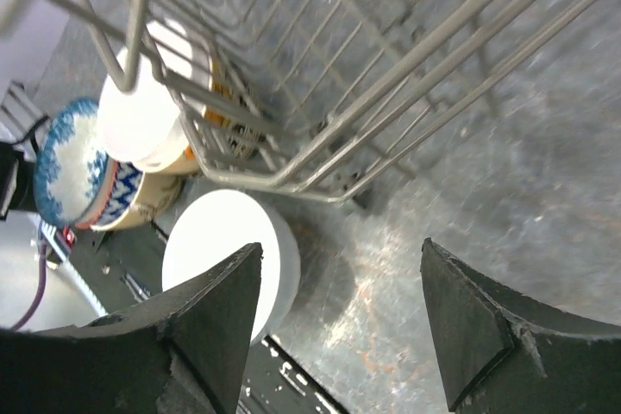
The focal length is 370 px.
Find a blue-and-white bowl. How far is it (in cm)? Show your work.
Position in the image: (76, 167)
Edges: (65, 225), (88, 98)
Size in pixels = sqrt((88 - 65)^2 + (225 - 98)^2) = 129 px
Physical size ≈ 11.8 cm
Depth = focal length * physical size / size in pixels = 370 * 11.8 / 129 = 33.8 cm
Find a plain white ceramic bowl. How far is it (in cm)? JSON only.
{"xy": [226, 222], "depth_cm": 30.5}
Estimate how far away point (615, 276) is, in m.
0.219
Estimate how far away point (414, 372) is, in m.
0.263
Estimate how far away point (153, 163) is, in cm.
27.4
